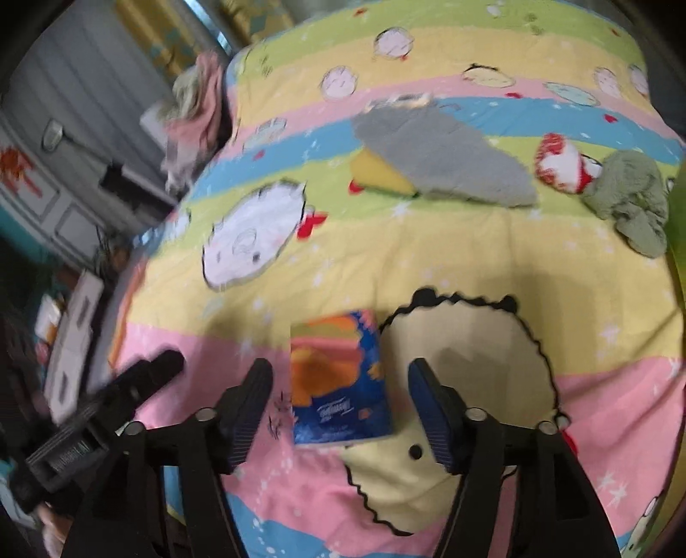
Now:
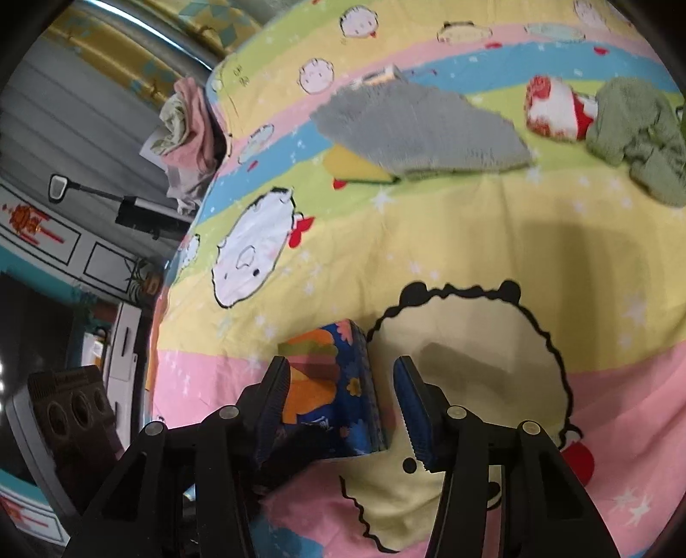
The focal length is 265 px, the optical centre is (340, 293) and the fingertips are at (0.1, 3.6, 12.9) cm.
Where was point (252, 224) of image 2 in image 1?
[255, 210]
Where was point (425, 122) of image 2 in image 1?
[455, 150]
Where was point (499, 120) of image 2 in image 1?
[516, 163]
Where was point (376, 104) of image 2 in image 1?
[413, 124]
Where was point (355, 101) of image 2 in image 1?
[394, 117]
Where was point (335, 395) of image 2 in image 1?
[357, 377]
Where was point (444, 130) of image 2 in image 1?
[471, 162]
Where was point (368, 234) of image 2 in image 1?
[385, 239]
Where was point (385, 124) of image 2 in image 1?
[420, 144]
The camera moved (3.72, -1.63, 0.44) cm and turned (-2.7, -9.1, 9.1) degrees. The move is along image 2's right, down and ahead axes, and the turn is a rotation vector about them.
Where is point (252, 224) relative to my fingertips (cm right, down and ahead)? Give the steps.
Same point in image 1: (255, 210)
Lens distortion: small
With the camera's turn undone = (255, 210) rotated by (2.7, 9.1, -9.1) degrees = (286, 211)
Parallax in x = 286 − 252 = 34 px
Pixels from centre = 286 − 340 = -54 px
Depth = (focal length × move right − pixels from centre × move ahead) ÷ parallax = (265 × 3.72 − (-54) × 0.44) ÷ 34 = (985.8 − (-23.76)) ÷ 34 = 1009.56 ÷ 34 = 29.7 cm
Right of the camera ≈ -10.6 cm
Down from the camera ≈ -8.3 cm
From the fingertips = (right, down, depth) − fingertips = (-10.6, -8.3, 29.7) − (0.1, 3.6, 12.9) = (-10.7, -11.9, 16.8) cm
Would the fingertips close on that exact spot? no
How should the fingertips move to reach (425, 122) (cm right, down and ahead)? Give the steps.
Same point in image 1: (455, 150)
Lens distortion: too large to triangulate
Estimated depth ≈ 14.4 cm
Right of the camera ≈ 5.7 cm
Down from the camera ≈ -11.5 cm
From the fingertips = (right, down, depth) − fingertips = (5.7, -11.5, 14.4) − (0.1, 3.6, 12.9) = (5.6, -15.1, 1.5) cm
Would the fingertips close on that exact spot? no
